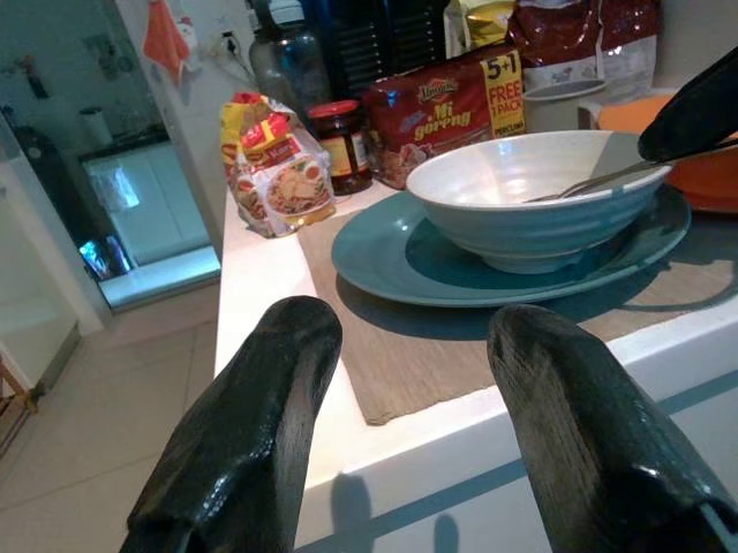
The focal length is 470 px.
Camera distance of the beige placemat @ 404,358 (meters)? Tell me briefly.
The estimated depth of the beige placemat @ 404,358 from the camera is 0.261 meters.
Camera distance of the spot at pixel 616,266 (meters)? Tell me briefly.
The estimated depth of the spot at pixel 616,266 from the camera is 0.254 meters.
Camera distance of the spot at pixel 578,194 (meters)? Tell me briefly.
The estimated depth of the spot at pixel 578,194 from the camera is 0.294 meters.
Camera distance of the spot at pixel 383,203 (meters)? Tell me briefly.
The estimated depth of the spot at pixel 383,203 from the camera is 0.402 meters.
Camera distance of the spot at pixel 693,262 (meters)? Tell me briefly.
The estimated depth of the spot at pixel 693,262 from the camera is 0.278 meters.
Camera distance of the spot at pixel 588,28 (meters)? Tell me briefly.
The estimated depth of the spot at pixel 588,28 from the camera is 0.514 meters.
